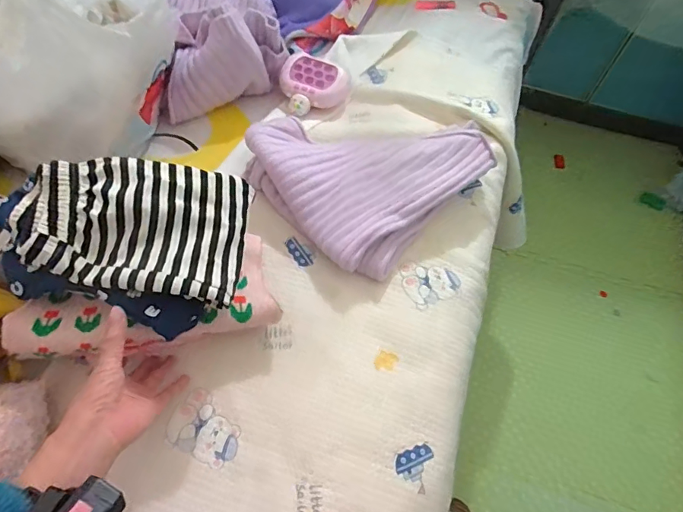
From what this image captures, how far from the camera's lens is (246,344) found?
1.869 feet

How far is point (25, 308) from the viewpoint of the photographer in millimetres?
482

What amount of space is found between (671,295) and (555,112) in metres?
0.619

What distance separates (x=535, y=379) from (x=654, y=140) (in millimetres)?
818

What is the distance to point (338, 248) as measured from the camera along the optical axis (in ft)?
1.941

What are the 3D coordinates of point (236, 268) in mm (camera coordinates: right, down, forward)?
(-114, 14, 507)

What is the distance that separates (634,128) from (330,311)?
123.5 centimetres

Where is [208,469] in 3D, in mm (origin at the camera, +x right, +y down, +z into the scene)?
(-143, 230, 499)

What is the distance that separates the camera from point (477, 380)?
1.087 m

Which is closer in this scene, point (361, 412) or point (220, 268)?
point (220, 268)

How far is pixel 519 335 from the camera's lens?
111.7 centimetres

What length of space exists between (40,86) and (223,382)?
0.399 meters

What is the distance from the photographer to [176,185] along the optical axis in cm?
50.4

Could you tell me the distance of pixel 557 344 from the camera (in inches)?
43.68

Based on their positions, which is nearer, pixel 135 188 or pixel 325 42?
pixel 135 188

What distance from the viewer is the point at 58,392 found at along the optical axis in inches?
19.41

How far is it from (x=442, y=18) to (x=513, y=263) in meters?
0.628

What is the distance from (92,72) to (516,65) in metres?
0.696

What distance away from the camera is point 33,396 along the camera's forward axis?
477 millimetres

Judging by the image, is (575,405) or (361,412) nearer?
(361,412)

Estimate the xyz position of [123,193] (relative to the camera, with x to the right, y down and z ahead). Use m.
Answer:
(-0.223, -0.064, 0.476)

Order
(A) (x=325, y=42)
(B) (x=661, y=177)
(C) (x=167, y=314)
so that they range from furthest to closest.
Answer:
1. (B) (x=661, y=177)
2. (A) (x=325, y=42)
3. (C) (x=167, y=314)

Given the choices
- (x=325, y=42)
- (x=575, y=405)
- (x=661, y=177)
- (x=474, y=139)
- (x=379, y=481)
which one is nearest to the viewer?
(x=379, y=481)
